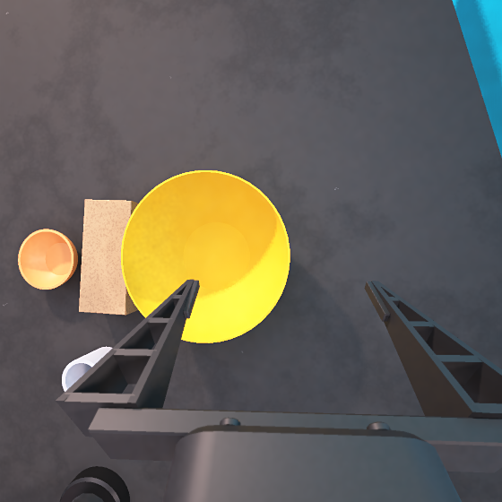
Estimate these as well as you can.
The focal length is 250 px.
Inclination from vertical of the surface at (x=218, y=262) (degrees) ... 90
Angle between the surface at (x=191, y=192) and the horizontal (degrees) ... 55
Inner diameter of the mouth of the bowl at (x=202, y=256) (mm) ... 181
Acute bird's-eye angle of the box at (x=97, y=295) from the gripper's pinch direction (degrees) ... 88
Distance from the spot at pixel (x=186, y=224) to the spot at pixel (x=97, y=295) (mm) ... 139
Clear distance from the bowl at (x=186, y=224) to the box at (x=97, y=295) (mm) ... 14
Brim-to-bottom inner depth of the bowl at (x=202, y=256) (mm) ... 62
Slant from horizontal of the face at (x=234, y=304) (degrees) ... 40
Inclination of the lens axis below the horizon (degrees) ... 85
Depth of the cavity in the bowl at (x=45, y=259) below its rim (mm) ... 23
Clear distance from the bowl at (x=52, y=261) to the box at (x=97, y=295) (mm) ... 23
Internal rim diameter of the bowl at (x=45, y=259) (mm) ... 74
